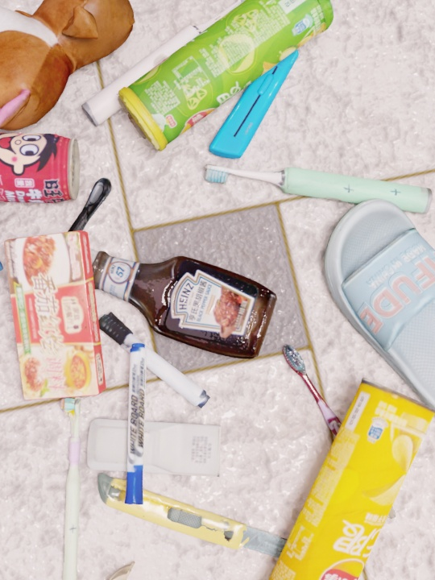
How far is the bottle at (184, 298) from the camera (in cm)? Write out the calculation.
Opposite edges: (92, 263), (269, 322)
Physical span across the view ≈ 17.9 cm
Span in pixels = sqrt((269 - 92)^2 + (322 - 263)^2) = 187 px
Focal length ≈ 740 px
Distance from the camera = focal length * physical span / span in pixels = 740 * 17.9 / 187 = 70.8 cm
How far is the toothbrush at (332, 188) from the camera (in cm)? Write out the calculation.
Opposite edges: (204, 168), (430, 201)
Physical span across the view ≈ 22.5 cm
Span in pixels = sqrt((430 - 204)^2 + (201 - 168)^2) = 228 px
Distance from the camera = focal length * physical span / span in pixels = 740 * 22.5 / 228 = 73.0 cm
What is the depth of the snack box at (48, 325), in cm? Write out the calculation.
Opposite edges: (44, 235), (63, 398)
Physical span across the view ≈ 15.3 cm
Span in pixels = sqrt((63 - 44)^2 + (398 - 235)^2) = 164 px
Distance from the camera = focal length * physical span / span in pixels = 740 * 15.3 / 164 = 69.0 cm
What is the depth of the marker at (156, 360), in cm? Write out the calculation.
Opposite edges: (100, 317), (205, 404)
Physical span across the view ≈ 13.1 cm
Span in pixels = sqrt((205 - 100)^2 + (404 - 317)^2) = 136 px
Distance from the camera = focal length * physical span / span in pixels = 740 * 13.1 / 136 = 71.3 cm
